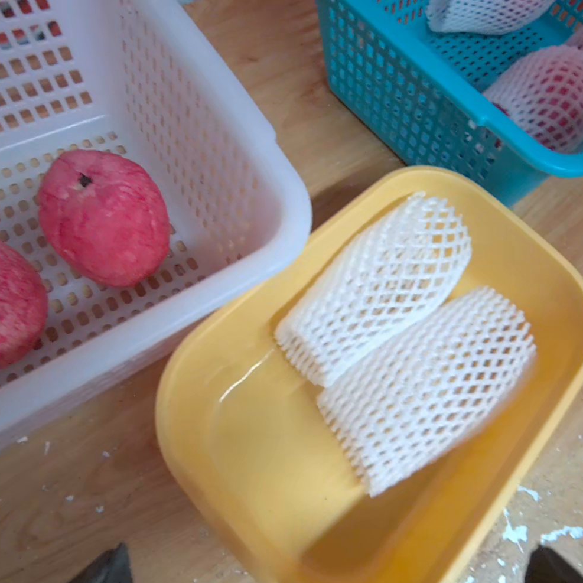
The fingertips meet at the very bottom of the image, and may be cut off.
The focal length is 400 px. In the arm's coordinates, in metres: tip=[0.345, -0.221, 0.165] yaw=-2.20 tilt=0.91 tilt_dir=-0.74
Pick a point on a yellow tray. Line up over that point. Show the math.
Yellow tray: at (360, 562)
Going straight down, the gripper lands at: (295, 550)
Error right in the image ≈ 0.038 m
Error up in the image ≈ -0.006 m
Image right, in the arm's axes = (cos(yaw), sin(yaw)) = (cos(-2.20), sin(-2.20)) = (-0.589, -0.808)
Image up, in the arm's axes = (-sin(yaw), cos(yaw)) = (0.808, -0.589)
Move = error right × image right + error up × image up = 0.038 × (-0.589, -0.808) + (-0.006) × (0.808, -0.589) = (-0.027, -0.027) m
Target = tip + move = (0.345, -0.221) + (-0.027, -0.027) = (0.318, -0.248) m
Length of the move = √((-0.027)² + (-0.027)²) = 0.038 m
Lined up before moving (within 0.02 m)? 0.038 ≥ 0.02, so no
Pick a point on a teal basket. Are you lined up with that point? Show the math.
Teal basket: at (411, 77)
Going straight down, the gripper lands at: (295, 550)
Error right in the image ≈ 0.066 m
Error up in the image ≈ 0.273 m
Image right, in the arm's axes = (cos(yaw), sin(yaw)) = (cos(-2.20), sin(-2.20)) = (-0.589, -0.808)
Image up, in the arm's axes = (-sin(yaw), cos(yaw)) = (0.808, -0.589)
Move = error right × image right + error up × image up = 0.066 × (-0.589, -0.808) + 0.273 × (0.808, -0.589) = (0.182, -0.214) m
Target = tip + move = (0.345, -0.221) + (0.182, -0.214) = (0.527, -0.435) m
Length of the move = √(0.182² + (-0.214)²) = 0.281 m
Lined up (within 0.02 m)? 0.281 ≥ 0.02, so no
